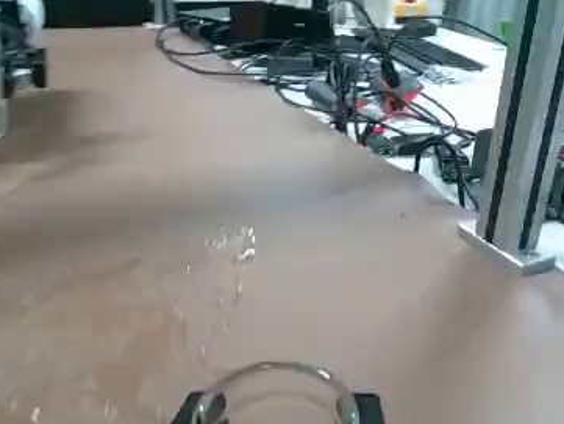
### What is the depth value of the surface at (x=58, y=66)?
106.3 cm.

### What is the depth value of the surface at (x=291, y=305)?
42.5 cm.

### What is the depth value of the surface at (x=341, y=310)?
42.0 cm.

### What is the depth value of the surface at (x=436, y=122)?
80.6 cm.

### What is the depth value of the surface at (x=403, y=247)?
50.4 cm.

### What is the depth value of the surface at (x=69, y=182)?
61.2 cm.

